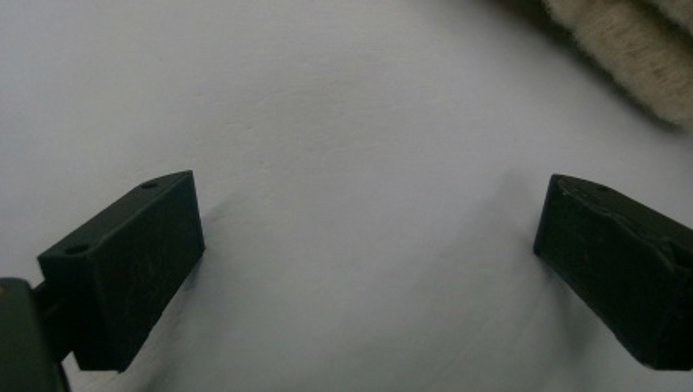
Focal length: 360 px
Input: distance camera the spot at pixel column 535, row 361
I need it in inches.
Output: Close to 3.5 in.
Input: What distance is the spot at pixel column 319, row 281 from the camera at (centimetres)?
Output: About 9.6 cm.
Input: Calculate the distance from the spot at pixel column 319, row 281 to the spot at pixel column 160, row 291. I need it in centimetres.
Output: About 3.9 cm apart.
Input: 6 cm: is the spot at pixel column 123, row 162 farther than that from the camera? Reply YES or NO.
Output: YES
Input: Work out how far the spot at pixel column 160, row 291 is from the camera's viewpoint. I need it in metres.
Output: That's 0.071 m.
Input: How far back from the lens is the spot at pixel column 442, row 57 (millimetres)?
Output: I'd estimate 128 mm.
